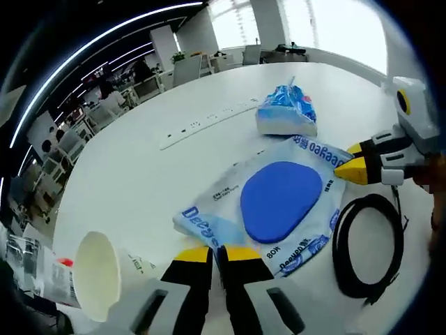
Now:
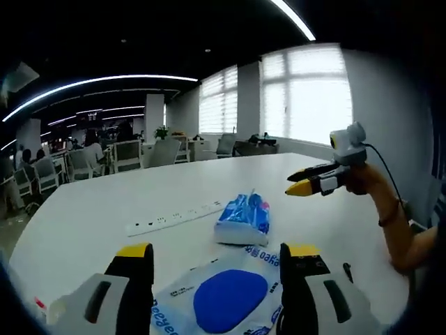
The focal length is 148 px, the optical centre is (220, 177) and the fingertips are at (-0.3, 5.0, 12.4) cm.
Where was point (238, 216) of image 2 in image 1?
[282, 101]
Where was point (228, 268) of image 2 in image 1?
[276, 160]
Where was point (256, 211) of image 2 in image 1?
[299, 101]
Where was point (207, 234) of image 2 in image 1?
[247, 128]
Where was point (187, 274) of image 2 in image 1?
[230, 171]
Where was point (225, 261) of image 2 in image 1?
[272, 152]
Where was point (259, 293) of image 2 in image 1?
[314, 191]
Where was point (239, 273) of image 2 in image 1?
[289, 166]
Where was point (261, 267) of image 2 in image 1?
[312, 160]
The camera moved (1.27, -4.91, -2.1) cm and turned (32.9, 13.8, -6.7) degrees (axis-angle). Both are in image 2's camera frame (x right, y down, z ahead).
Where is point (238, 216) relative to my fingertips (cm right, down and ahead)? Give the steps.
Match in image 1: (282, 101)
Lens distortion: too large to triangulate
Depth ~ 25.9 cm
Right of the camera ~ 3.2 cm
Down from the camera ~ 7.1 cm
From the fingertips = (right, down, depth) - fingertips = (3.2, 7.1, 25.9) - (-0.3, 5.0, 12.4) = (3.5, 2.1, 13.5) cm
Between the fingers? no
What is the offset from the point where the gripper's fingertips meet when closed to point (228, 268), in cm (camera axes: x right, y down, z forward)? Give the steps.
Match in image 1: (276, 160)
Lens distortion: too large to triangulate
Depth ~ 19.1 cm
Right of the camera ~ 1.1 cm
Down from the camera ~ 13.6 cm
From the fingertips = (right, down, depth) - fingertips = (1.1, 13.6, 19.1) - (-0.3, 5.0, 12.4) = (1.4, 8.6, 6.7) cm
Between the fingers? no
